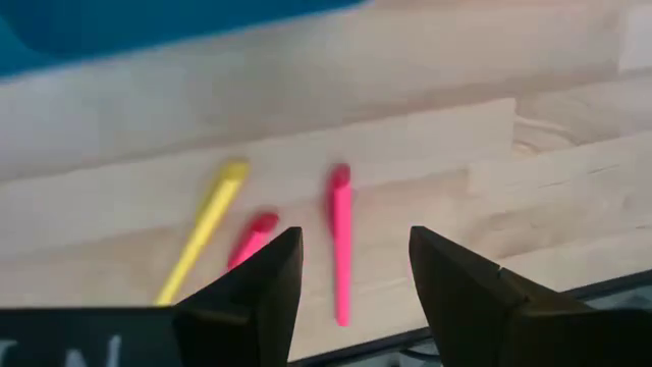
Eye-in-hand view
The distance separating the yellow marker seen at (234, 172) from the fingertips is 12.2 cm.
The horizontal offset in the image from the tool tip to the pink marker seen at (340, 178) is 0.3 cm to the left.
The distance from the camera to the pink marker seen at (340, 178) comes out to 21.9 cm.
